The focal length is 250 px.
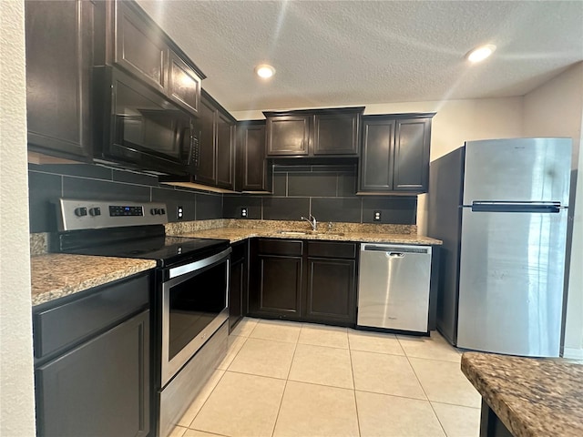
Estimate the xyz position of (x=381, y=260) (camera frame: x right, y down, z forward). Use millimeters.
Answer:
(859, 406, 2371)

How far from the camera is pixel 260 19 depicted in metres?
1.64

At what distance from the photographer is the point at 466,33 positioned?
1.71 metres

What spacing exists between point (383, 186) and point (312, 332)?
5.53 ft

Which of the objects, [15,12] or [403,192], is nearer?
[15,12]

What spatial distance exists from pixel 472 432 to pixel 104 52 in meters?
2.70

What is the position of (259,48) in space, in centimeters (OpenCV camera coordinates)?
(-25, -133, 193)

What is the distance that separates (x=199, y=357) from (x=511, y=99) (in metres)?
3.83

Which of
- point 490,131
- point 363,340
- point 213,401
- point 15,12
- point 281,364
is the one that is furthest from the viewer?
point 490,131

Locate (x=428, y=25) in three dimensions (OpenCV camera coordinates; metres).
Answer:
(0.92, -1.30, 1.66)

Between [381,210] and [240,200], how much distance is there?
178 centimetres

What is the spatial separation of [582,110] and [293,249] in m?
2.69

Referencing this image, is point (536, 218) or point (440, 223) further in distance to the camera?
point (440, 223)

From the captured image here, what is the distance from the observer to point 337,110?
2.64 meters

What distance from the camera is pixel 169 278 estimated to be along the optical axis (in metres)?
1.22

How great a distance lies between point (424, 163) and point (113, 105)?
2.68m

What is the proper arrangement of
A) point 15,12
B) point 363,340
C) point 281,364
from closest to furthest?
point 15,12
point 281,364
point 363,340

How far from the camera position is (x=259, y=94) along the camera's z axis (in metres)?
2.70

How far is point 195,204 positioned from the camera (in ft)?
8.80

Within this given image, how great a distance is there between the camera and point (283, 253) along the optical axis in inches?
101

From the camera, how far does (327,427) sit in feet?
4.47

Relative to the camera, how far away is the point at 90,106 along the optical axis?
114cm

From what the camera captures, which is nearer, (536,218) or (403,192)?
(536,218)
